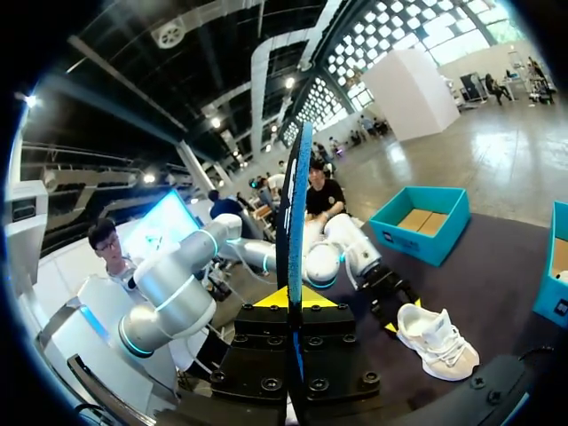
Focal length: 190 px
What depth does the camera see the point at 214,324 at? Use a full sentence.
The distance between the lens and the point at 214,324 is 2.49 meters.

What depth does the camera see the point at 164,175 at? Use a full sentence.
The distance between the lens and the point at 164,175 is 5.51 meters.

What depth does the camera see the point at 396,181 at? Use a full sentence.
The distance between the lens and the point at 396,181 is 3.30 meters.

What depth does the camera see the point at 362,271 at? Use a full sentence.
The distance between the lens and the point at 362,271 is 0.47 meters.

